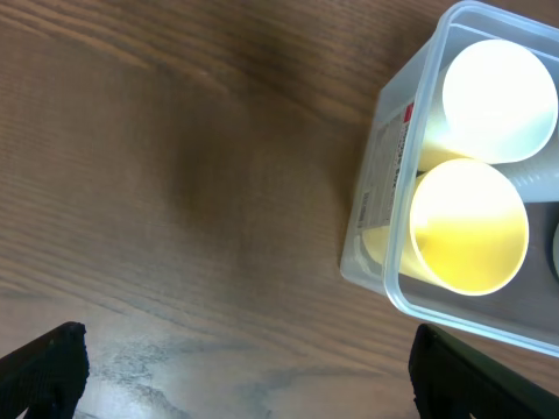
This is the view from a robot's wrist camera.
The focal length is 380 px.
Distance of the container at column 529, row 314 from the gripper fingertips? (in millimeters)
323 millimeters
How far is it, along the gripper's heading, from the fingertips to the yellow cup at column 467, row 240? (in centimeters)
14.9 centimeters
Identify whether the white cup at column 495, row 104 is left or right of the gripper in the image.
right
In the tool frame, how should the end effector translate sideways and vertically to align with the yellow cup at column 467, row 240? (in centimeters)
right by 15.2 centimeters, then down by 5.8 centimeters
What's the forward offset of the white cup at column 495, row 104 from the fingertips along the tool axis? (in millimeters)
162 millimeters
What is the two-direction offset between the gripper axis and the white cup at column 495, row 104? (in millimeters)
right by 153 millimeters, then up by 30 millimeters
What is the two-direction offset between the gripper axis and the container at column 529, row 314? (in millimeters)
right by 235 millimeters, then down by 142 millimeters
